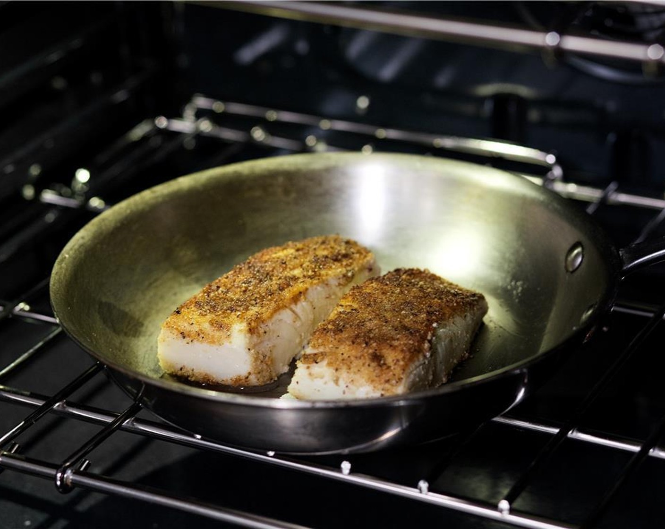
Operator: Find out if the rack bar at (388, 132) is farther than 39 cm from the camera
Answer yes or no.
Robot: yes
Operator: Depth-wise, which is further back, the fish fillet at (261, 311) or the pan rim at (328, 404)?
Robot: fish fillet
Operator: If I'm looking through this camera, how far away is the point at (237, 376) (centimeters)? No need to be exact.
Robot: 72
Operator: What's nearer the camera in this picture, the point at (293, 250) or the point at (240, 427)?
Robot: point at (240, 427)
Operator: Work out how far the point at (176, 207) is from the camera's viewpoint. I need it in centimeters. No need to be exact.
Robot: 82
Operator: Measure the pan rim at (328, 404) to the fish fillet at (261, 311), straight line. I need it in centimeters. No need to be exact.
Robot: 12
